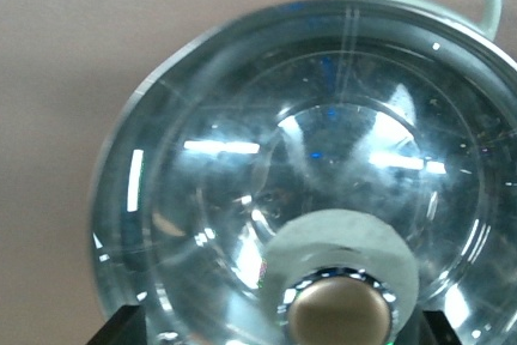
How much more must the gripper move forward for its fingers to be level with the lid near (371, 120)?
(1) 0.142 metres (2) 0.236 metres (3) 0.086 metres (4) 0.390 metres
Answer: 1
Gripper-to-beige knob alignment offset, please.
Answer: right: 0.020 metres / up: 0.006 metres
Calculate the tool-frame translation, excluding approach, that aligns the gripper with the lid.
(1) left: 0.048 metres / down: 0.075 metres (2) left: 0.048 metres / up: 0.075 metres (3) right: 0.048 metres / down: 0.075 metres (4) right: 0.048 metres / up: 0.075 metres
Answer: 4
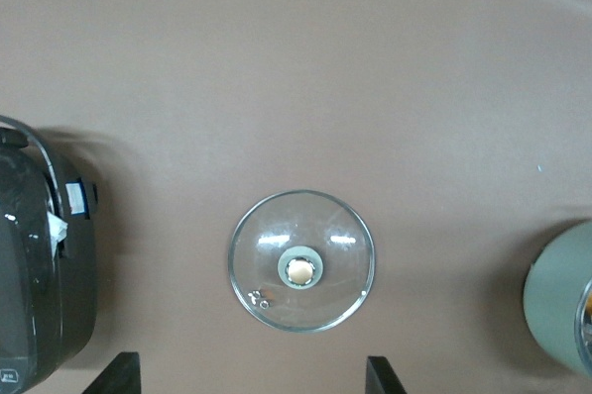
How much more must the gripper move forward for its fingers to be level with the beige knob?
(1) 0.192 metres (2) 0.415 metres (3) 1.930 metres (4) 0.895 metres
Answer: 2
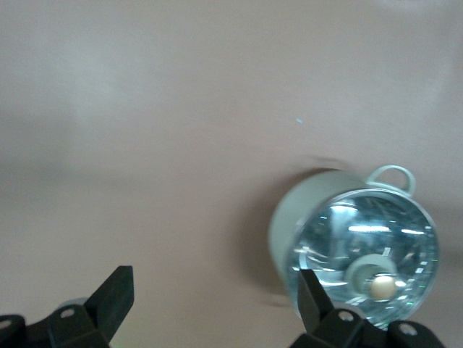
How much more must the gripper move forward for its fingers to be level with the lid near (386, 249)?
(1) 0.131 metres (2) 0.066 metres (3) 0.262 metres (4) 0.033 metres
Answer: 3
